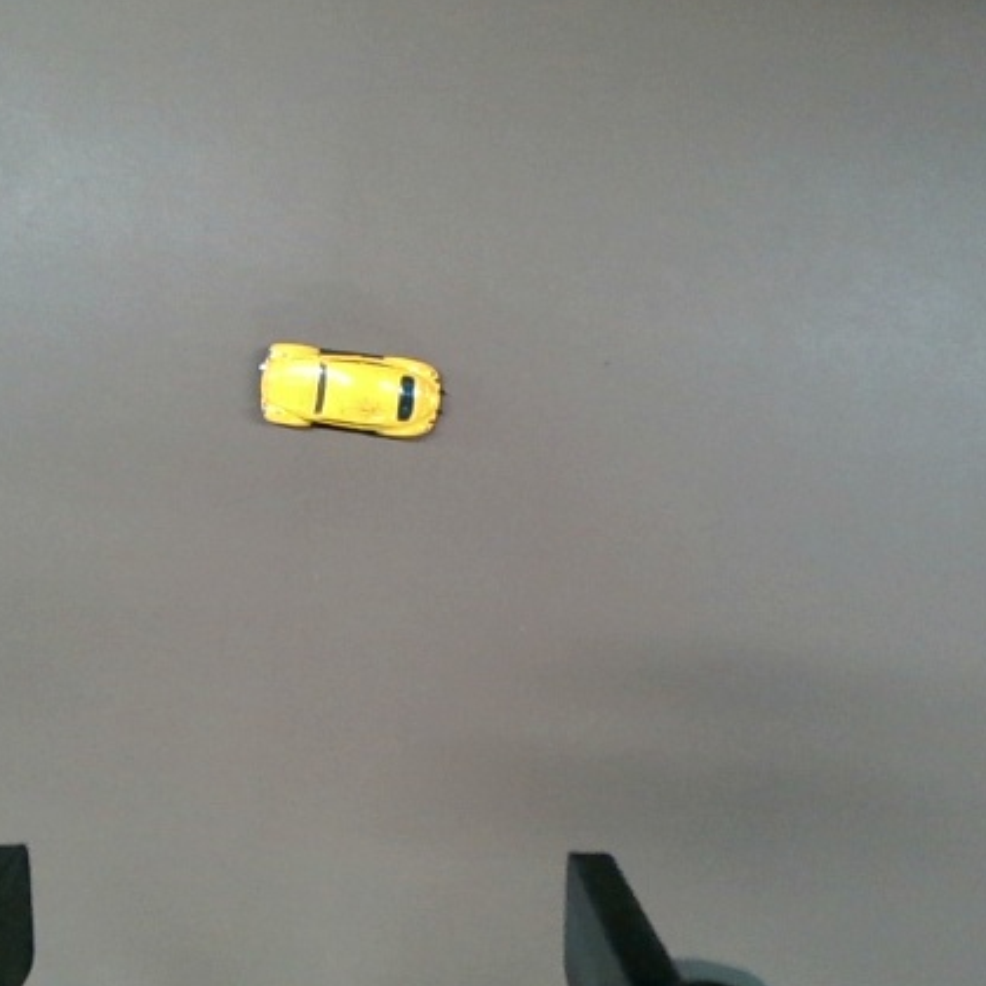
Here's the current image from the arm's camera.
the yellow beetle car left-right relation to gripper = Right
the yellow beetle car approach-axis distance ahead of gripper = 0.372 m
wrist cam up-down from the gripper's centerline to the yellow beetle car = 0.100 m up
